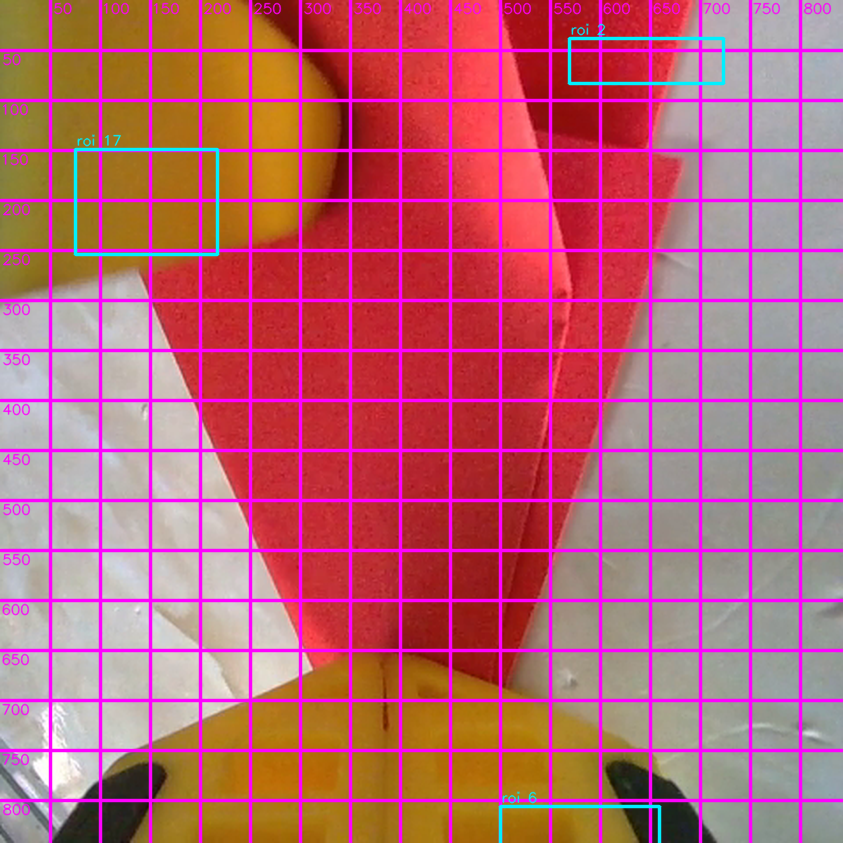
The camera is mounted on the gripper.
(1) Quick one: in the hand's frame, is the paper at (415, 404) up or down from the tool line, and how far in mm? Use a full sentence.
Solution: In the wrist view, the vertical jog that puts the tool tip in line with the paper at (415, 404) is 40 mm up.
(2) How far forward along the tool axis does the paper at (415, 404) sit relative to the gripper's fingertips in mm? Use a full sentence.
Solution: The fingertips would draw even with the paper at (415, 404) after a forward move of 6 mm.
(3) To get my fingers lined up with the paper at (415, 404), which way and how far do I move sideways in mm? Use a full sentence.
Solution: Measured sideways from the fingers, the position of the paper at (415, 404) is 4 mm right.
